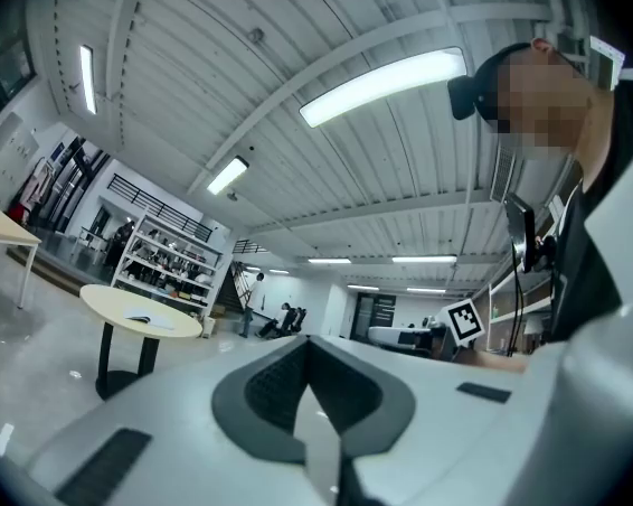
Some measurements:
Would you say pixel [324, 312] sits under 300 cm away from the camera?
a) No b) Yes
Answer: a
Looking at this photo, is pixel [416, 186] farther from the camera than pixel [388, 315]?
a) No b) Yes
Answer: a
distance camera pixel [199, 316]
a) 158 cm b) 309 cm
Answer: b
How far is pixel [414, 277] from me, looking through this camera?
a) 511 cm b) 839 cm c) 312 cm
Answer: a
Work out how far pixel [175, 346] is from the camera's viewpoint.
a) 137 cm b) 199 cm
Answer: b
